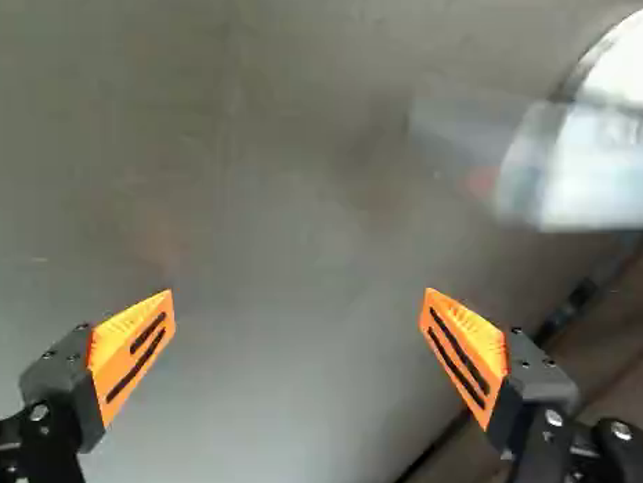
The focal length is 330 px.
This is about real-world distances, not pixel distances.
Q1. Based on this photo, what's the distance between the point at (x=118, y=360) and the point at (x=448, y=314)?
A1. roughly 14.5 cm

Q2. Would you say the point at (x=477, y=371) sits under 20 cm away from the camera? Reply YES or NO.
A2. YES

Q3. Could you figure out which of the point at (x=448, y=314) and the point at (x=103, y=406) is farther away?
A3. the point at (x=448, y=314)

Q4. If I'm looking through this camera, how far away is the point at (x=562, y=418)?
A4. roughly 11.6 cm

